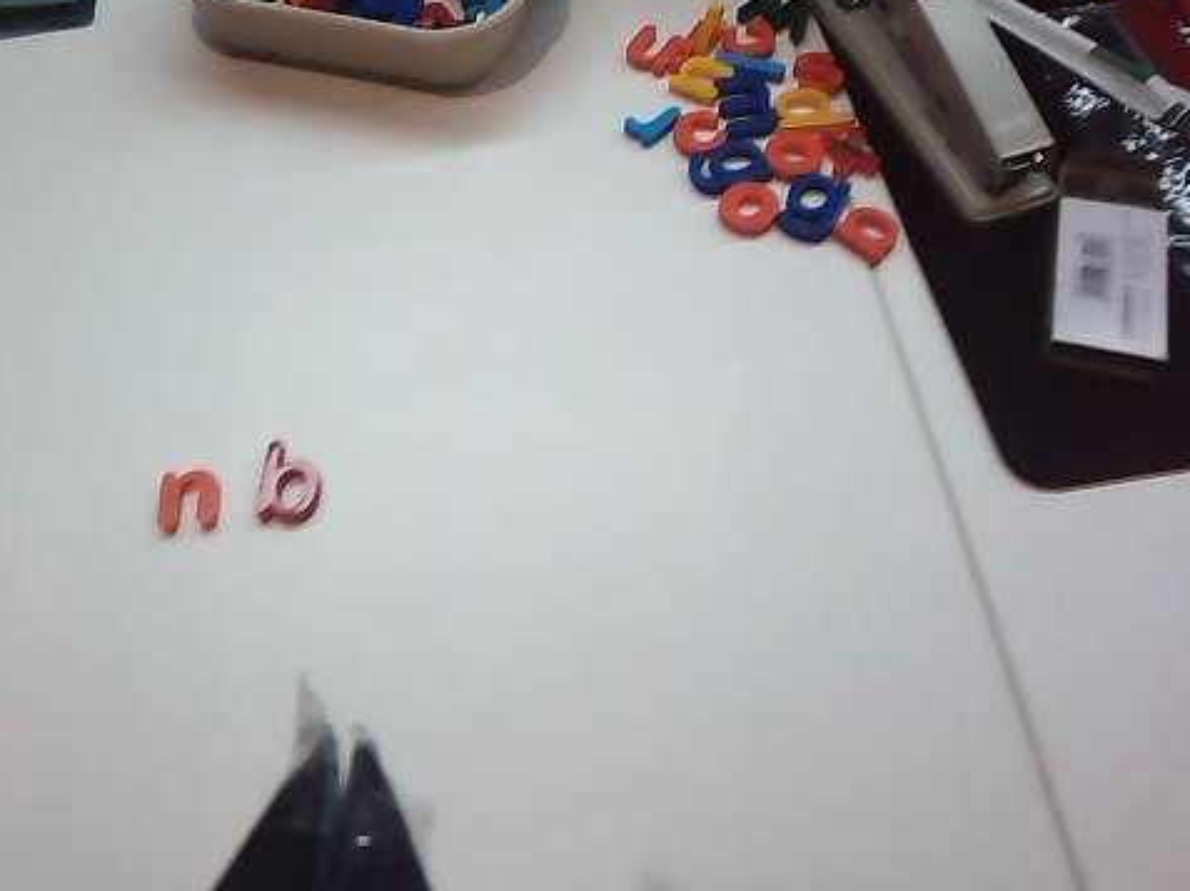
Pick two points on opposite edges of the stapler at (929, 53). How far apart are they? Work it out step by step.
Real size ≈ 5.4 cm
Edges: (871, 88), (987, 19)
Size in the image = √((987 − 871)² + (88 − 19)²) = 135 px
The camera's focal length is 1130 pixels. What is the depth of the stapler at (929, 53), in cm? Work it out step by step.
Depth = focal length × real size / size in the image = 1130 × 5.4 / 135 = 45.2 cm
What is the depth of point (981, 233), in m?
0.453
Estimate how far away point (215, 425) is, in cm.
45.1
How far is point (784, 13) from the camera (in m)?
0.532
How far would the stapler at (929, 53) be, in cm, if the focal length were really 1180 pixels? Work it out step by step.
Depth = focal length × real size / size in the image = 1180 × 5.4 / 135 = 47.2 cm
